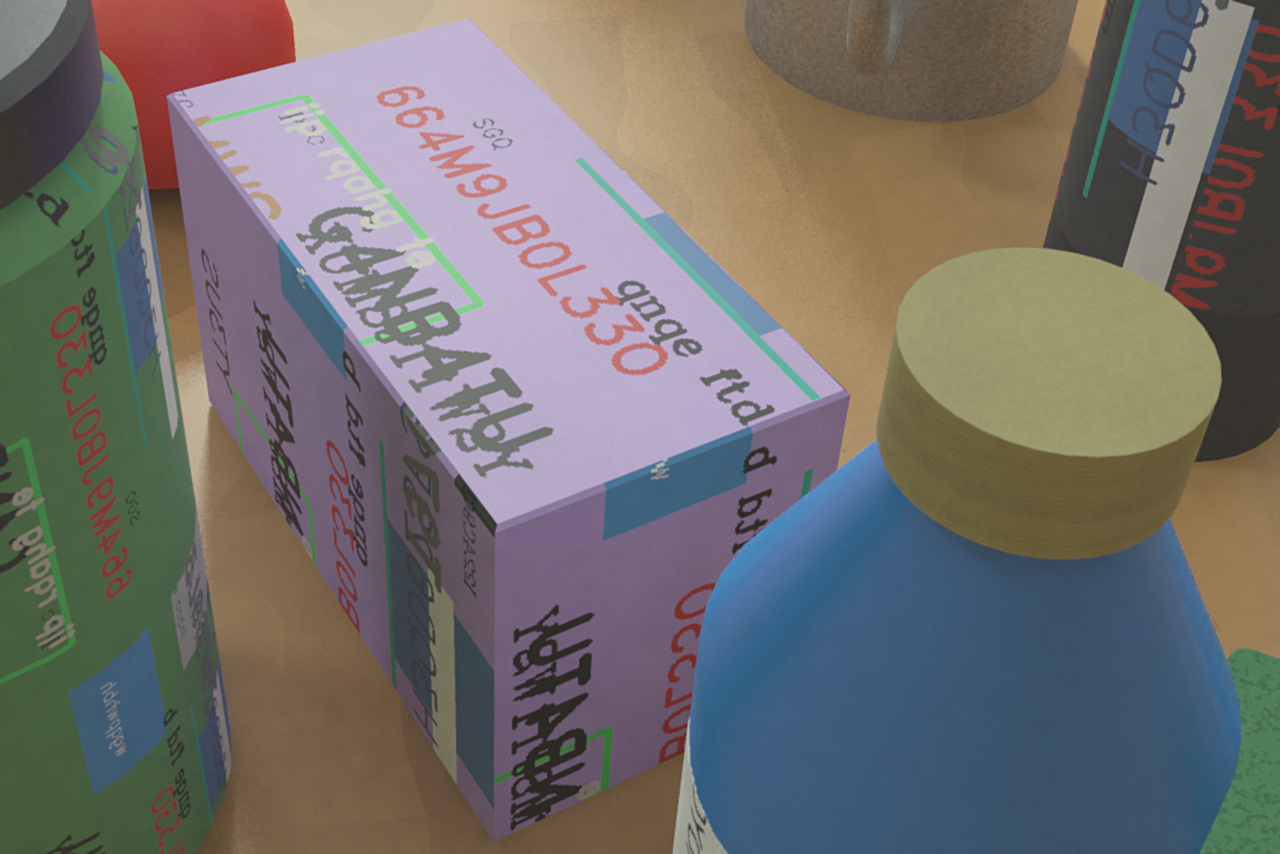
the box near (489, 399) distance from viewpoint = 0.27 m
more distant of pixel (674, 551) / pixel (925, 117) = pixel (925, 117)
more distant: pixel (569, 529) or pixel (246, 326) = pixel (246, 326)
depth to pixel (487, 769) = 0.29 m
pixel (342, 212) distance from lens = 0.31 m
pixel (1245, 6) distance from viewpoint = 0.32 m
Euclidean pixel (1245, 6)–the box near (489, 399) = 0.15 m
